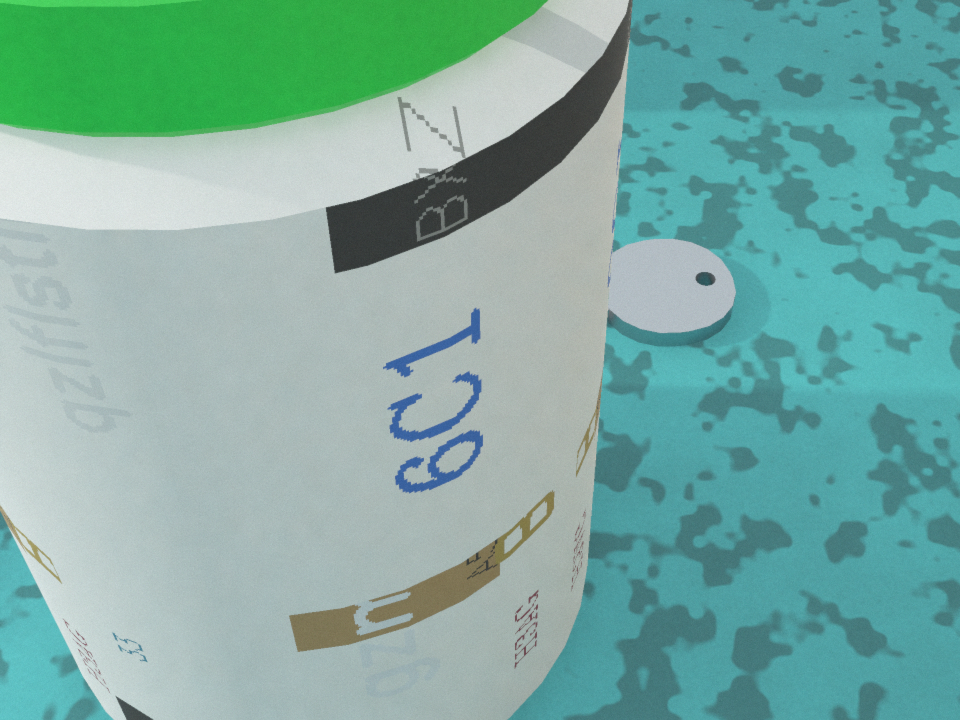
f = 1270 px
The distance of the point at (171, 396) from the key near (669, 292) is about 14.9 centimeters.
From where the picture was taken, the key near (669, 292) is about 24.8 centimeters away.
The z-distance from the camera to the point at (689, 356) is 24.2 centimeters.
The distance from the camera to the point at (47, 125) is 9.8 centimeters.
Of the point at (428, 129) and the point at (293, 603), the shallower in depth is the point at (428, 129).
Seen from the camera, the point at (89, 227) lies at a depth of 10.1 centimeters.
